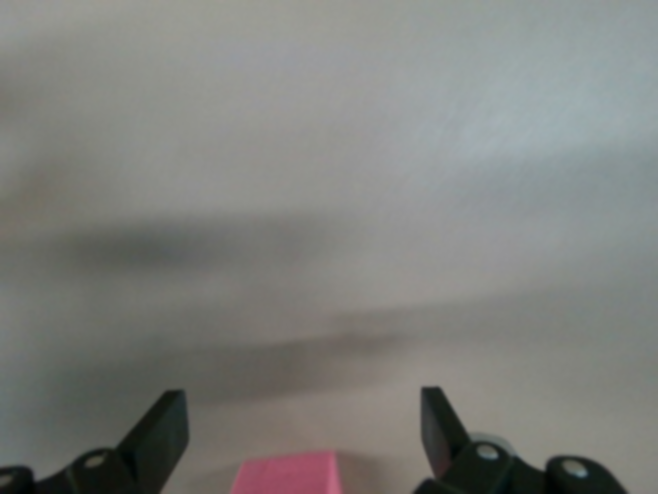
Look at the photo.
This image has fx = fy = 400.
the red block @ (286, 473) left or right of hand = left
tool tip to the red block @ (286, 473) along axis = 7 centimetres
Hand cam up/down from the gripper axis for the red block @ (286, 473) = down
